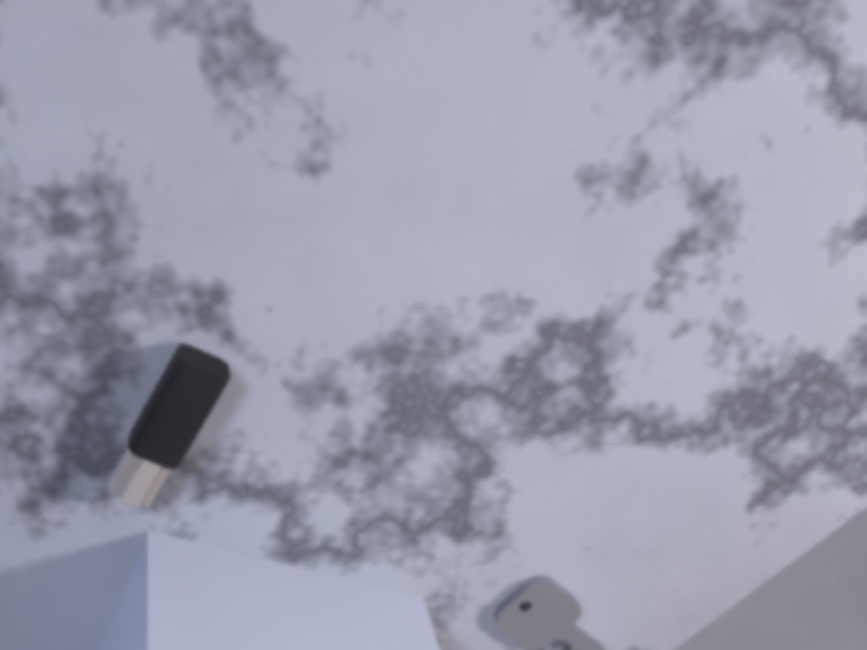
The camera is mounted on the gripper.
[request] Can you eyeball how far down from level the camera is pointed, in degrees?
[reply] About 61 deg
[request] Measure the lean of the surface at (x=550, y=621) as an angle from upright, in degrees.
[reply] About 89 deg
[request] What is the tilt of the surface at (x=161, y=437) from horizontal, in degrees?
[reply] About 1 deg
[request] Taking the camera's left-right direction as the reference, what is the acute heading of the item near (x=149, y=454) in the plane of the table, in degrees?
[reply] About 58 deg
